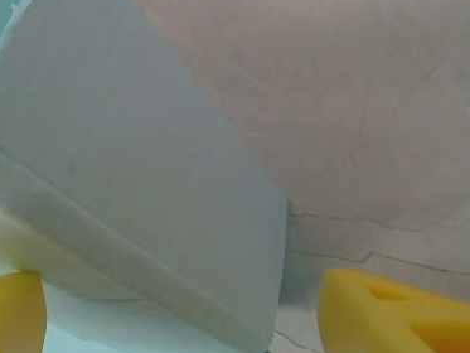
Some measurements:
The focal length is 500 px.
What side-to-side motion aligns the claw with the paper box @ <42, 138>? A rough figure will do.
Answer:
2 cm to the left
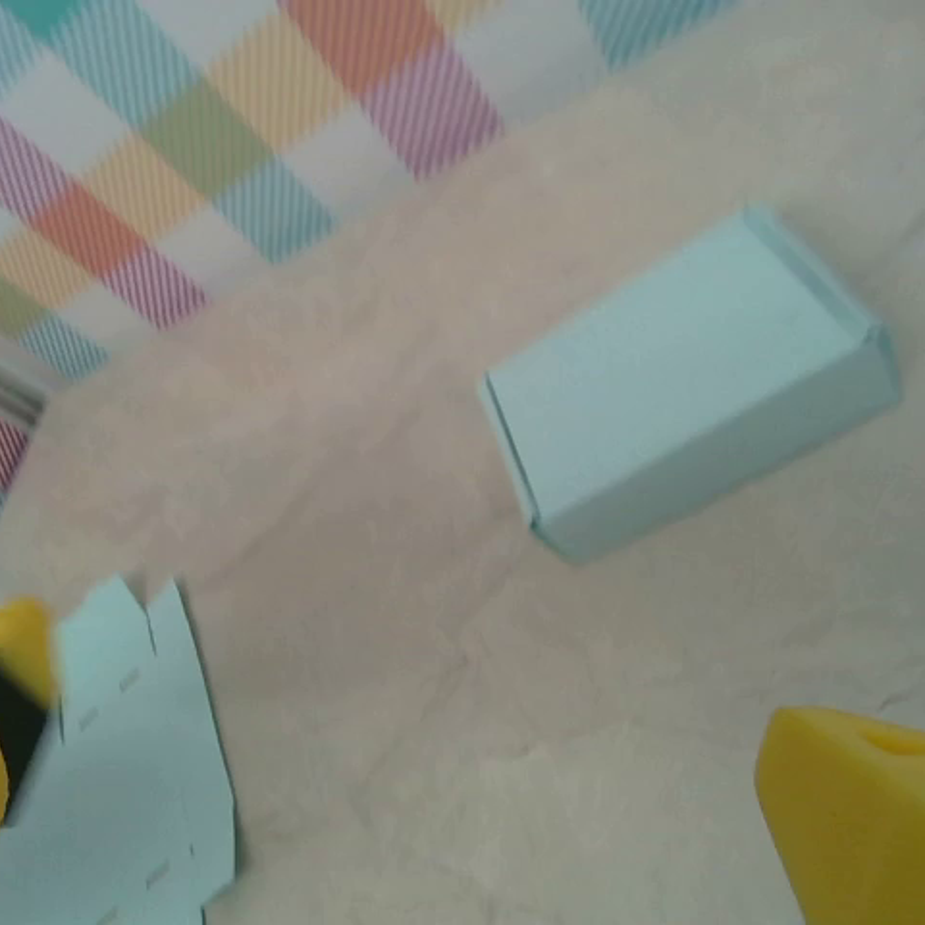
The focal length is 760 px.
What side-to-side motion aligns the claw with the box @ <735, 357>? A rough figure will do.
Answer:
15 cm to the right
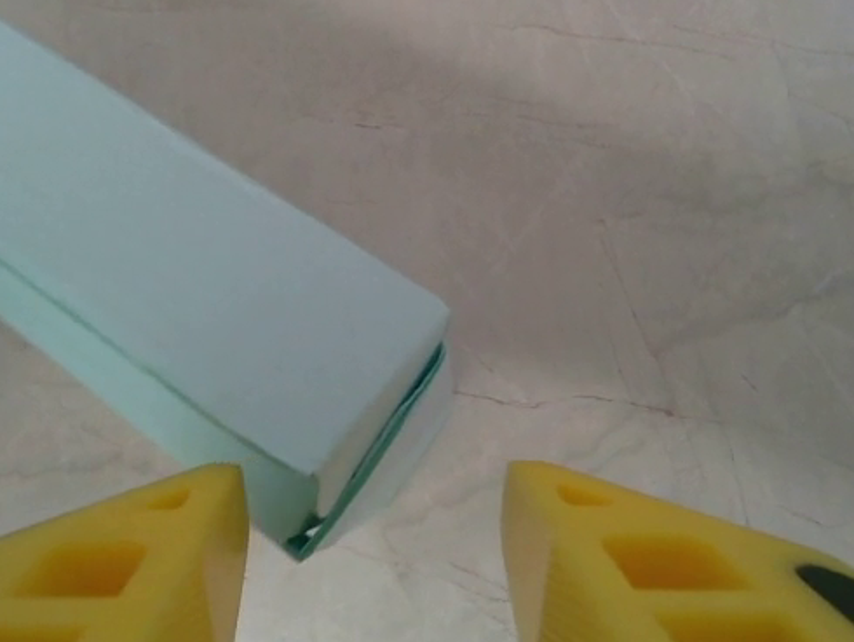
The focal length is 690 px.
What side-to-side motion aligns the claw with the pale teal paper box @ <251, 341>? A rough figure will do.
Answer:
2 cm to the left
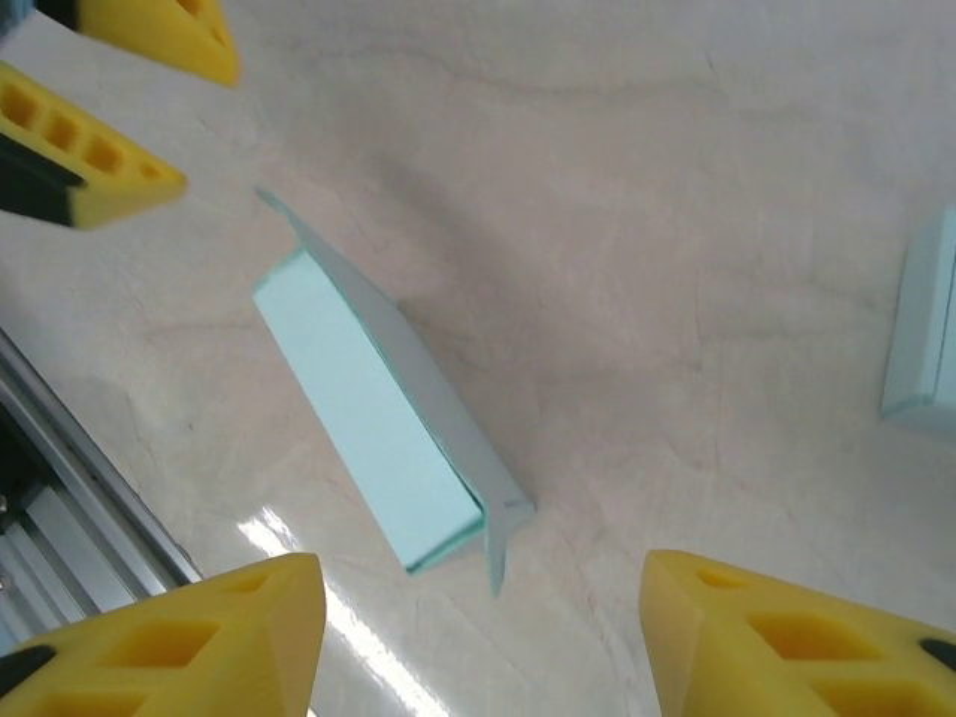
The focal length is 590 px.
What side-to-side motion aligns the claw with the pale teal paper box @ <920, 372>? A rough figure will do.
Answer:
20 cm to the right
